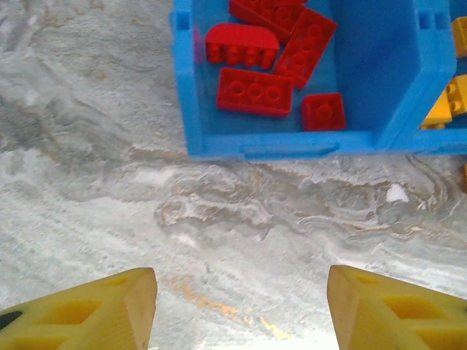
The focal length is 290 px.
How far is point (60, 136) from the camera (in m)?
0.259
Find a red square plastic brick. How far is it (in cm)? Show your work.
Pixel: (323, 114)
Endpoints: (301, 114), (344, 111)
Size in pixels = √((344 - 301)² + (114 - 111)²) = 43 px
Real size ≈ 3.7 cm
Depth = focal length × real size / size in pixels = 290 × 3.7 / 43 = 25.0 cm
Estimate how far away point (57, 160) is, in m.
0.256
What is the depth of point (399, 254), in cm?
26.5
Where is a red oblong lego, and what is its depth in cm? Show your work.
Pixel: (246, 91)
Endpoints: (219, 88), (292, 98)
Size in pixels = √((292 - 219)² + (98 - 88)²) = 74 px
Real size ≈ 6.4 cm
Depth = focal length × real size / size in pixels = 290 × 6.4 / 74 = 25.1 cm
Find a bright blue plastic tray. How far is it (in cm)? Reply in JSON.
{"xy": [388, 58], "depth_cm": 19.4}
